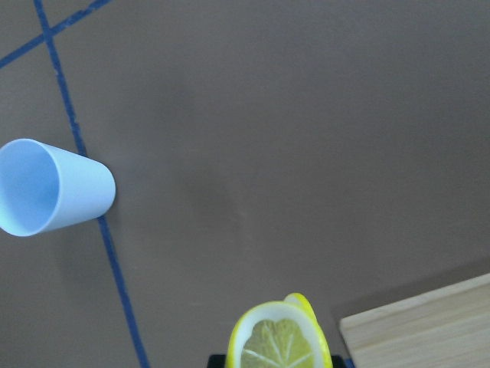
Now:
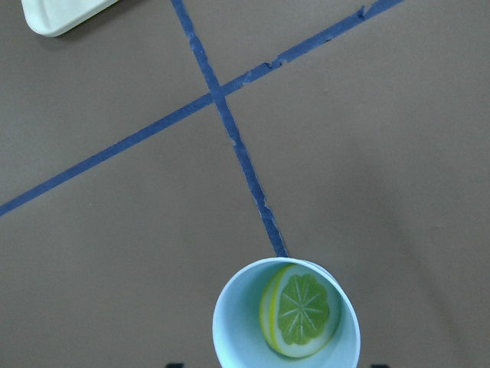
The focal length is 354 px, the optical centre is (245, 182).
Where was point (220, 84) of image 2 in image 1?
[50, 27]
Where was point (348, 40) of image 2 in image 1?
out of view
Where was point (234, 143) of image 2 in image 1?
[57, 74]
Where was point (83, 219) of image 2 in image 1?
out of view
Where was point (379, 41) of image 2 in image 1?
out of view
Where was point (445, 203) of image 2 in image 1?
[188, 118]
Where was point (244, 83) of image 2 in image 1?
[66, 26]
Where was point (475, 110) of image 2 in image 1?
[212, 49]
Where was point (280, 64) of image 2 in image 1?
[90, 11]
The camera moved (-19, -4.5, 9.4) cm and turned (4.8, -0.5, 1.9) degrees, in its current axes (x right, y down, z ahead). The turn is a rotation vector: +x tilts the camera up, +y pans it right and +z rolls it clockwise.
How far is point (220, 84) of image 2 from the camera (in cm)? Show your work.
In image 1: (50, 27)
Lens distortion: small
Corrected for the turn = (50, 27) rotated by (-4.8, 0.5, -1.9) degrees = (56, 68)
Disparity in x = 56 - 220 = -164 px
Pixels from centre = 56 - 245 = -189 px
Depth = (focal length * move right - pixels from centre * move ahead) / disparity = (354 * (-19) - (-189) * 9.4) / (-164) = (-6726 - (-1776.6)) / (-164) = -4949.4 / (-164) = 30.2 cm
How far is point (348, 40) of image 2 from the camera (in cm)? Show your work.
In image 1: out of view, so can't triangulate
Depth by eye ~ 27.3 cm
